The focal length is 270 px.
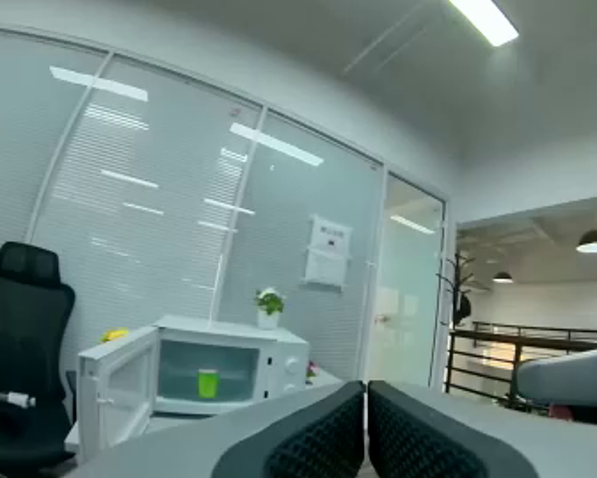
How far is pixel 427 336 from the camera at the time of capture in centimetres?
236.4

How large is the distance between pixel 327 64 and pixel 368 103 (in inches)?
20.50

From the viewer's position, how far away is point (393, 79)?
2.514m

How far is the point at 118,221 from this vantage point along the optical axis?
1479 mm

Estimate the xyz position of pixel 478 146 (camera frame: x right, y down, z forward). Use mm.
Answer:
(2023, -1114, 2562)

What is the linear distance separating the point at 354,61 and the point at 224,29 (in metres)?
1.088

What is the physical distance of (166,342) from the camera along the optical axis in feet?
2.432

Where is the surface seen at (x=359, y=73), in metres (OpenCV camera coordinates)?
(0.528, -1.613, 2.337)

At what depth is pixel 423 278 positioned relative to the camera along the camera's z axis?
2429mm

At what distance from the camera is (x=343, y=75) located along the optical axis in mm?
2263

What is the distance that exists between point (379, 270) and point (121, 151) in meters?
2.043

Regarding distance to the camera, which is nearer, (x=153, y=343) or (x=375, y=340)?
(x=153, y=343)

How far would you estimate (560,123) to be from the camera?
63.51 inches

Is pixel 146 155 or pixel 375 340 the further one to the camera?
pixel 375 340

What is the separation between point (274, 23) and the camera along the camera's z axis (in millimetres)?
2021

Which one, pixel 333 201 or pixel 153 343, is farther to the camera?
pixel 333 201

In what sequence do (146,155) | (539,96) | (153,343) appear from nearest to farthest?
(153,343) → (146,155) → (539,96)

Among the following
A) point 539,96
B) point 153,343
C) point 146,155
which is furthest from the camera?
point 539,96

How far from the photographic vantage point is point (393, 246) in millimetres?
2303

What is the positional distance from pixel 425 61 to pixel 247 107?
77.80 inches

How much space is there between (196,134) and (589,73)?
3335mm

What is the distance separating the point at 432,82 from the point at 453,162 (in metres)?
0.980

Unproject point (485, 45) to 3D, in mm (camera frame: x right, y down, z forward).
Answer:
(1727, -1984, 1913)
